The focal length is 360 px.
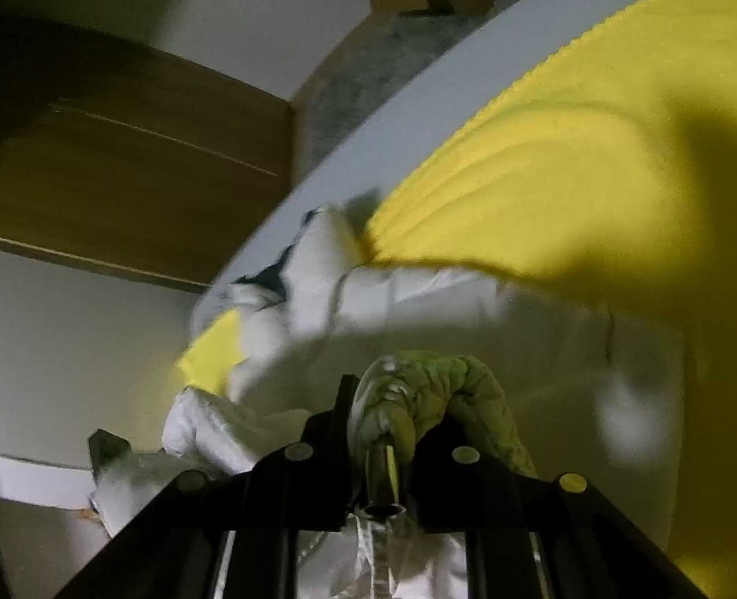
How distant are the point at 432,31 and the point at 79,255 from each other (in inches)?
45.08

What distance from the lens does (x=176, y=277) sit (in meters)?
0.89

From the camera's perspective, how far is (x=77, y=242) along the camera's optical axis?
2.276 ft

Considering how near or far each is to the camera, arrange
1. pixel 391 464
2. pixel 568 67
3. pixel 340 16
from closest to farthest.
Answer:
1. pixel 391 464
2. pixel 568 67
3. pixel 340 16

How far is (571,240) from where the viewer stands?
16.2cm

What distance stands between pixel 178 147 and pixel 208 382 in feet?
2.92

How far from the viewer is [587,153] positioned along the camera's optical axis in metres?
0.15

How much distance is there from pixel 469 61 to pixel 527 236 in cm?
16.6

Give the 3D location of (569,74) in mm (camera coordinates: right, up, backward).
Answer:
(124, 141, -163)

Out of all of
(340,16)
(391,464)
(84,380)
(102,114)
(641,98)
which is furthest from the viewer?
(340,16)

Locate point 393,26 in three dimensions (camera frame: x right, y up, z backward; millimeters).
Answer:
(77, 936, -957)

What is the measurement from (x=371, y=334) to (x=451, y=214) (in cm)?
9.3

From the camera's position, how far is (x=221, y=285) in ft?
1.96

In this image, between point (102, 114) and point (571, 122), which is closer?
point (571, 122)

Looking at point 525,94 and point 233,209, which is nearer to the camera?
point 525,94

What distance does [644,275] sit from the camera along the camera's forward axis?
0.429 ft

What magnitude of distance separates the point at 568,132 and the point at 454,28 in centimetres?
86.1

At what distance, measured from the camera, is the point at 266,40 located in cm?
112.6

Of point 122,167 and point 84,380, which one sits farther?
point 122,167

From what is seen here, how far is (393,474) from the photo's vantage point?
76 mm

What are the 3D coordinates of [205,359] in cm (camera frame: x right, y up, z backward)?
(-28.9, -10.6, -58.0)

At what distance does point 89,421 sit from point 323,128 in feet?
3.80

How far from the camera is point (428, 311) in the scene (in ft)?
0.67
